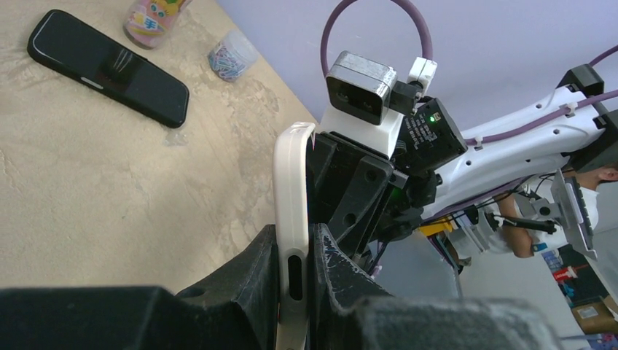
range the white phone case at pixel column 290, row 183 to the surface at column 128, row 197	0.247 m
the white phone case at pixel column 290, row 183 depth estimate	0.109 m
larger camera distance the surface at column 184, row 241 or the surface at column 41, row 217	the surface at column 184, row 241
the surface at column 128, row 197 depth estimate	0.291 m
